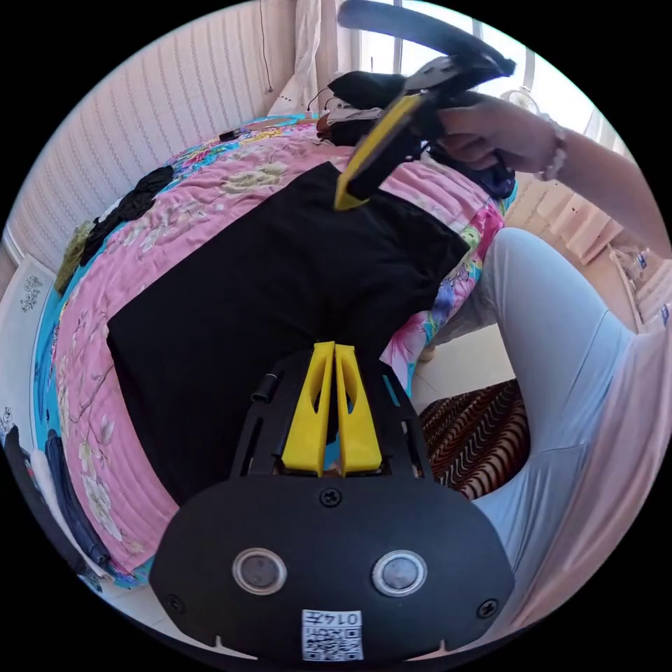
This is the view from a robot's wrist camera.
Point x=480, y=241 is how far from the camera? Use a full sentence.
Relative to the camera, point x=480, y=241 sits at a depth of 0.284 metres.
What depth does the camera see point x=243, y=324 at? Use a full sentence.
Looking through the camera, point x=243, y=324 is about 0.184 metres away.
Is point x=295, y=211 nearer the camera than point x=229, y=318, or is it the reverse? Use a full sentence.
Comparing point x=295, y=211 with point x=229, y=318, the nearer to the camera is point x=229, y=318.
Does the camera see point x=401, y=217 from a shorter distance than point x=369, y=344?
no
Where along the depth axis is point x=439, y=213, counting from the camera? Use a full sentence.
In camera coordinates, point x=439, y=213 has a depth of 0.255 metres.
